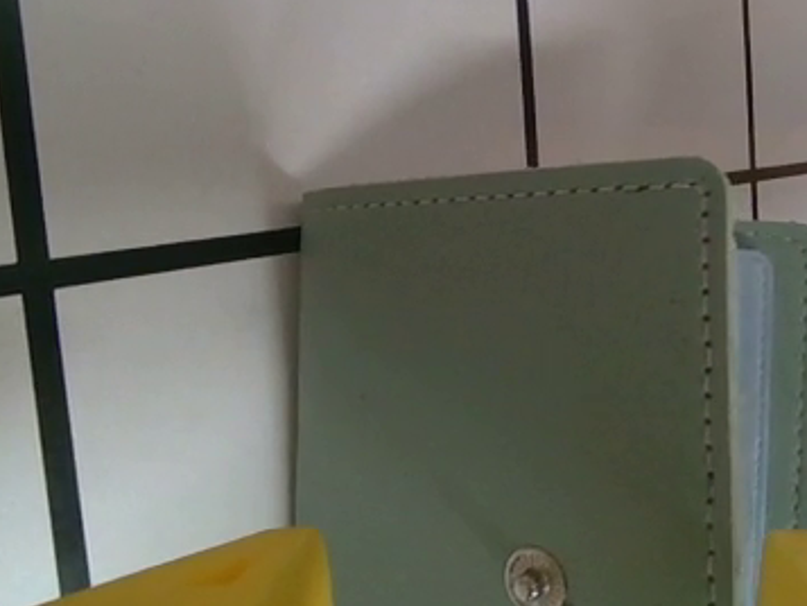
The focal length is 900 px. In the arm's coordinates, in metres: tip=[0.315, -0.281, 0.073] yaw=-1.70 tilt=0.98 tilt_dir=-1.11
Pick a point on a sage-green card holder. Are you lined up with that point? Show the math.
Sage-green card holder: at (523, 399)
Going straight down, the gripper lands at: (213, 479)
Error right in the image ~ 0.016 m
Error up in the image ~ 0.014 m
Image right, in the arm's axes = (cos(yaw), sin(yaw)) = (cos(-1.70), sin(-1.70)) = (-0.129, -0.992)
Image up, in the arm's axes = (-sin(yaw), cos(yaw)) = (0.992, -0.129)
Move = error right * image right + error up * image up = 0.016 * (-0.129, -0.992) + 0.014 * (0.992, -0.129) = (0.012, -0.018) m
New position = tip + move = (0.315, -0.281) + (0.012, -0.018) = (0.327, -0.299) m
Length of the move = sqrt(0.012**2 + (-0.018)**2) = 0.022 m
Lined up (within 0.02 m)? 0.022 >= 0.02, so no
